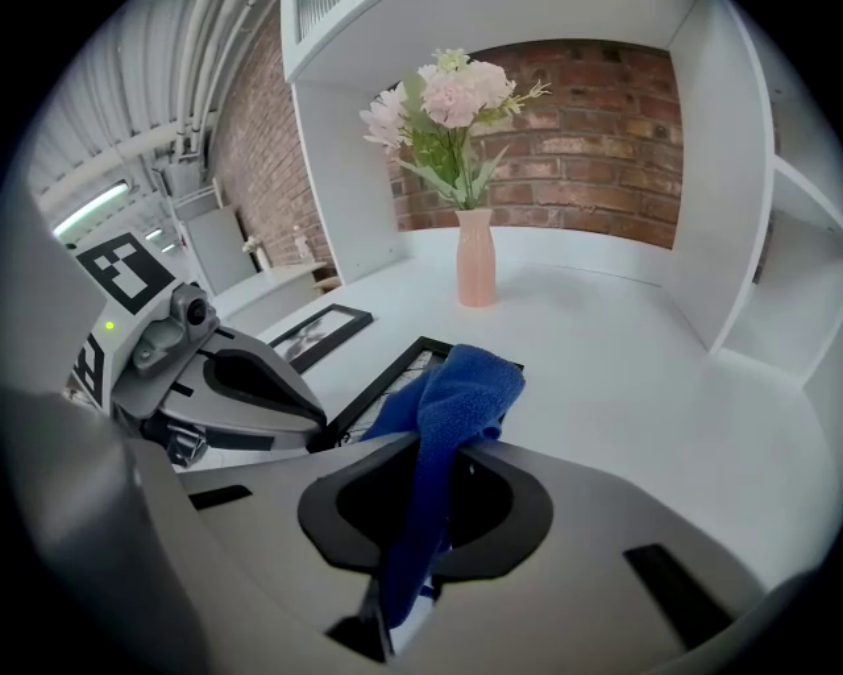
Q: What is the depth value of the blue cloth at (455, 404) (centimetres)? Tell me briefly.
A: 9.7cm from the camera.
Q: Can the hand, opened 10cm, get around the pink vase at (476, 252)? Return a boolean.
A: True
